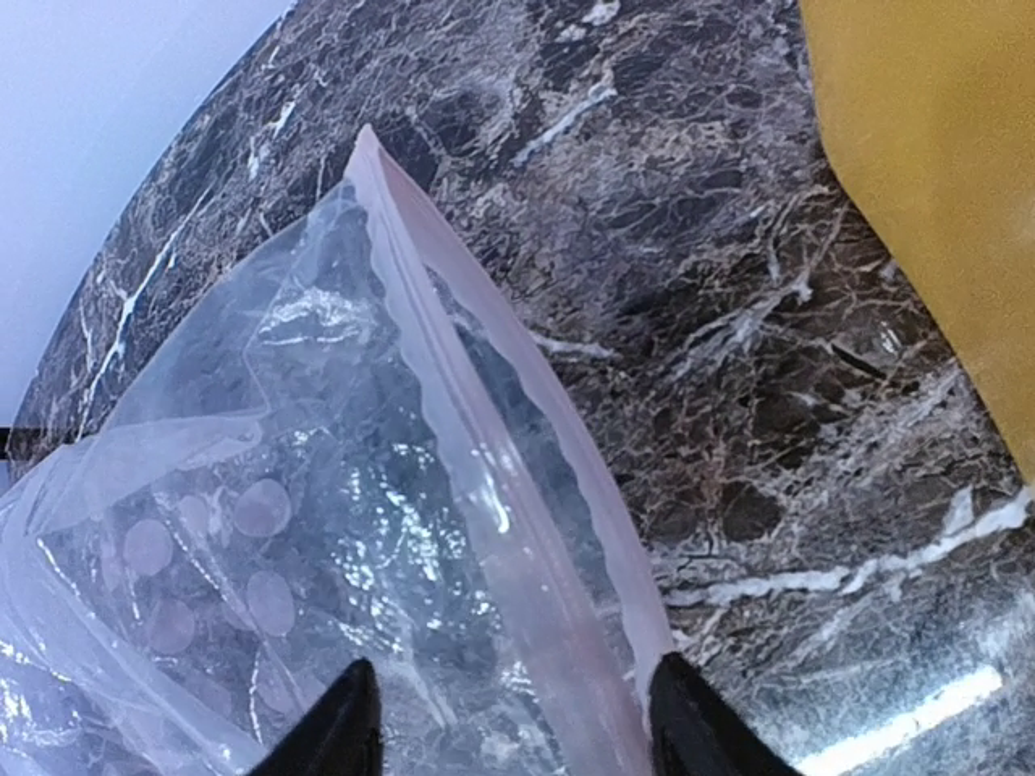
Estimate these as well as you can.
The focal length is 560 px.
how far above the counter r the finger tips About 62 millimeters
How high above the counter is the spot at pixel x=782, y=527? About 0 millimeters
